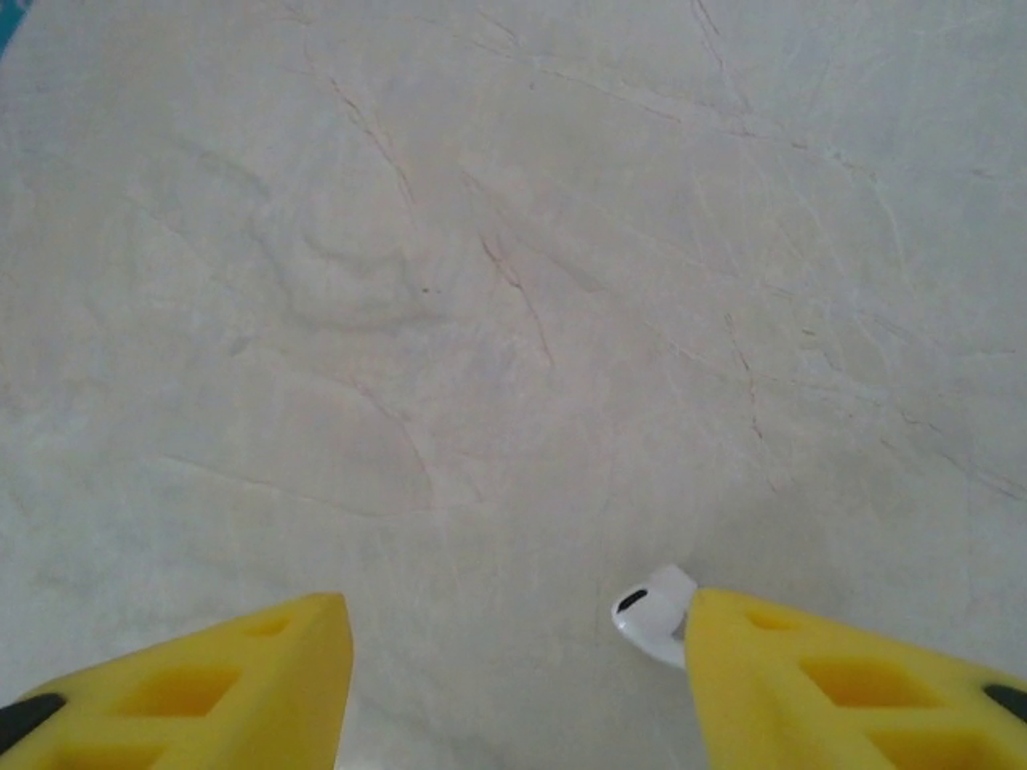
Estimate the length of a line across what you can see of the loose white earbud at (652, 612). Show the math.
True size ≈ 2.2 cm
Endpoints: (646, 652), (659, 568)
Size in pixels = √((659 − 646)² + (652 − 568)²) = 85 px
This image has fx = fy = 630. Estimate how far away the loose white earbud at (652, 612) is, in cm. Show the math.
Depth = focal length × true size / size in pixels = 630 × 2.2 / 85 = 16.3 cm
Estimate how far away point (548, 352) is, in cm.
19.3
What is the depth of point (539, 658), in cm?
17.6
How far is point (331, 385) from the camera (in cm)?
22.0
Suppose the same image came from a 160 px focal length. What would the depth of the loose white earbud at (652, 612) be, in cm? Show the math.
Depth = focal length × true size / size in pixels = 160 × 2.2 / 85 = 4.1 cm
